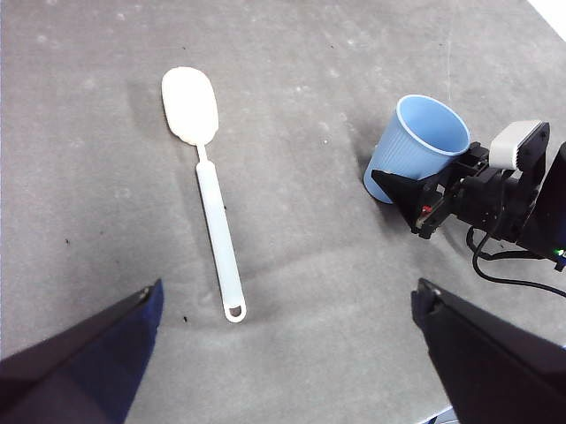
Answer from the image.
* **the point at column 295, row 107 distance to camera:** 20.9 inches.
* **the point at column 443, row 359 depth:** 4.5 inches.
* **the point at column 443, row 359 to the cup at column 416, row 146 straight line:** 11.8 inches.
